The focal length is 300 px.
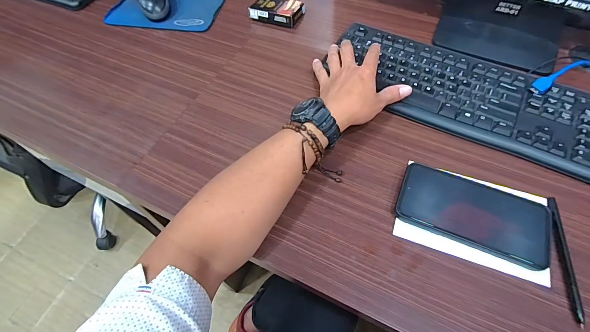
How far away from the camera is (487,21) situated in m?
0.535

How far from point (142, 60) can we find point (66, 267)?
996mm

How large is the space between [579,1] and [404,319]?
1.663ft

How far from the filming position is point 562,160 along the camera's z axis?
37.7 cm

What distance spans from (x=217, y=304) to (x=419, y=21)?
988 mm

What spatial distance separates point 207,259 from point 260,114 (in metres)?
0.233

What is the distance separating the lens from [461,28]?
1.751 feet

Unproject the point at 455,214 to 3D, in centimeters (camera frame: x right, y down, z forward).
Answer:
(18.7, 5.7, 35.2)

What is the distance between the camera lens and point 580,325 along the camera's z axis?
29.4cm

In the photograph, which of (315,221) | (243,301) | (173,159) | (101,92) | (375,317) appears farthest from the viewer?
(243,301)

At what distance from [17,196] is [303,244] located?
1.410 meters

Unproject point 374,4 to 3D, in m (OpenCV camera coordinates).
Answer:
(0.162, -0.331, 0.618)

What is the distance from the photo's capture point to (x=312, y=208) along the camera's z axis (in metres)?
0.372

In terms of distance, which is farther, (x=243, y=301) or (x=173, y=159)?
(x=243, y=301)

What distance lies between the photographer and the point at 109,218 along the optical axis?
1.152 m

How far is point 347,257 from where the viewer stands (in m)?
0.340

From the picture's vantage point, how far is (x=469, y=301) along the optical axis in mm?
308

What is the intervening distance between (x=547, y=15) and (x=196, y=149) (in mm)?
655

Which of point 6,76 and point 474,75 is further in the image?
point 6,76

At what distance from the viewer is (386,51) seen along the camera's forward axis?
49.1 centimetres

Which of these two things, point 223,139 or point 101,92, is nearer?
point 223,139

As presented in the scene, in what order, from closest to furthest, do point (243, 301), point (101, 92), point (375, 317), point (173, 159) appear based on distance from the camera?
point (375, 317), point (173, 159), point (101, 92), point (243, 301)

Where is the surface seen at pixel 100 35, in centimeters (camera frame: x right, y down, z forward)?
(-37.0, -24.8, 57.5)
